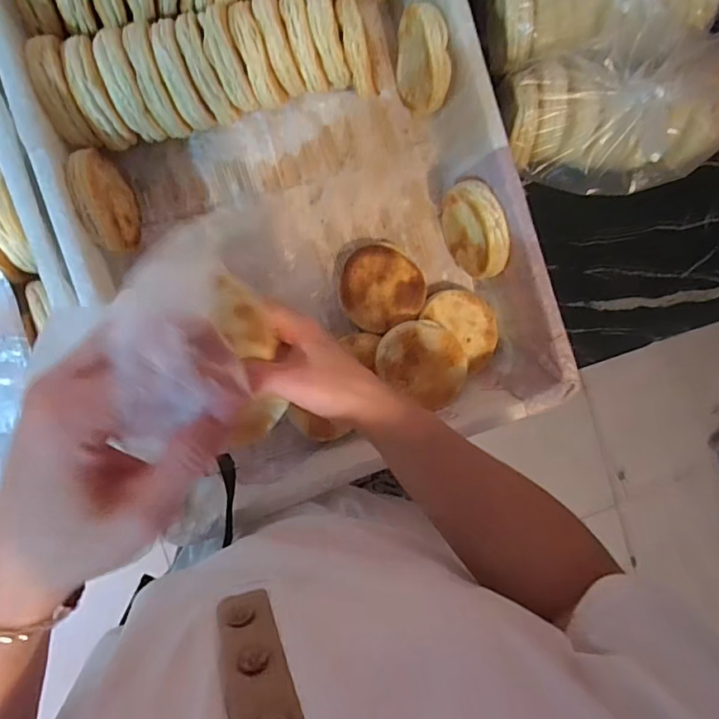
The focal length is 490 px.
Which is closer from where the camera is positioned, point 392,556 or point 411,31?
point 392,556

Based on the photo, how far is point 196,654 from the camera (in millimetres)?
235

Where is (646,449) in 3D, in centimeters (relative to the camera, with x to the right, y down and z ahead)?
(81.6, 25.5, 145.7)

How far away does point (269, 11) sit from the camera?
0.440 metres

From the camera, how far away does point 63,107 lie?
16.19 inches

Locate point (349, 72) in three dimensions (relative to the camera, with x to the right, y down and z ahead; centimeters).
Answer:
(-1.1, -28.7, 48.0)

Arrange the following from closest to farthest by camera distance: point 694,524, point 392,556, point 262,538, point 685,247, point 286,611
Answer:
point 286,611 < point 392,556 < point 262,538 < point 685,247 < point 694,524

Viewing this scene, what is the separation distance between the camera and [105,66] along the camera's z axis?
16.32 inches

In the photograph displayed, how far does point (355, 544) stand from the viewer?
13.81 inches

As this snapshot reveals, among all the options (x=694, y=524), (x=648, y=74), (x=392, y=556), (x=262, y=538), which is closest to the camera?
(x=392, y=556)

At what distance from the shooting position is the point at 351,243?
55.5 cm

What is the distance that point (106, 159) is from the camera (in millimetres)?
465

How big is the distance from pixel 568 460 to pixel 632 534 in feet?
0.860

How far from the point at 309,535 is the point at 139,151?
41.3 cm

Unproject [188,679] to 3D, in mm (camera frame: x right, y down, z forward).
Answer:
(-75, 140, 220)

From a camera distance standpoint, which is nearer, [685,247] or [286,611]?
[286,611]

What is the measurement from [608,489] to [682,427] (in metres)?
0.276

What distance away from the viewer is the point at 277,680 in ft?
0.711

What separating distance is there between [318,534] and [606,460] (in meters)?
1.371

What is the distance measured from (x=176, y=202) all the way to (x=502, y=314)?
0.375 m

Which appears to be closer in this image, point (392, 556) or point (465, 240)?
point (392, 556)

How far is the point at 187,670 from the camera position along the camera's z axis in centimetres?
22.6

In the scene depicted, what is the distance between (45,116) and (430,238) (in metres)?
0.395
